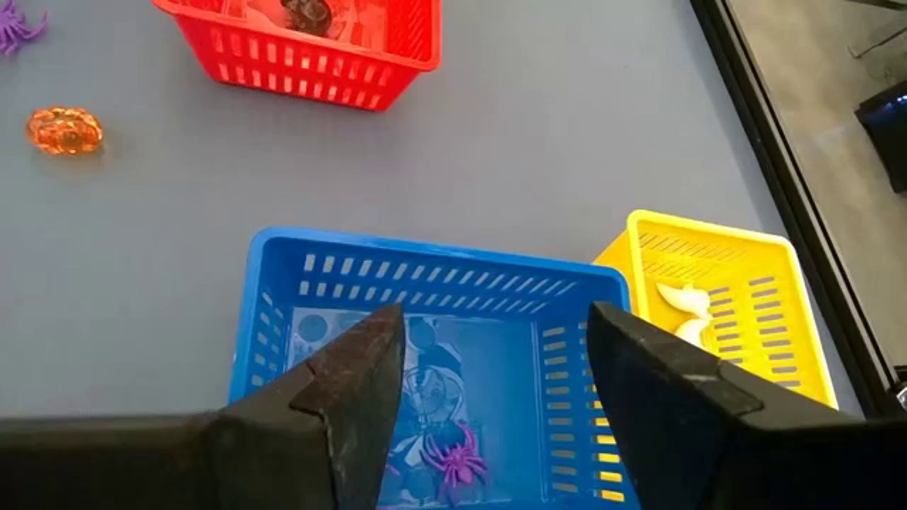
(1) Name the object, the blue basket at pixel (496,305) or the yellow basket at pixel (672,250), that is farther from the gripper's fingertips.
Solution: yellow basket
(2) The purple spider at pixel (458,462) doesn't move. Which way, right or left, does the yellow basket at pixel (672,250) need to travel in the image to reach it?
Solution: left
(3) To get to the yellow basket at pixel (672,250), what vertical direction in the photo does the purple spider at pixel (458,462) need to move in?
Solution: up
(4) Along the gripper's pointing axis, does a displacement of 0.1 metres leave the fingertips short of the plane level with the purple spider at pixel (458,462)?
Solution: No.
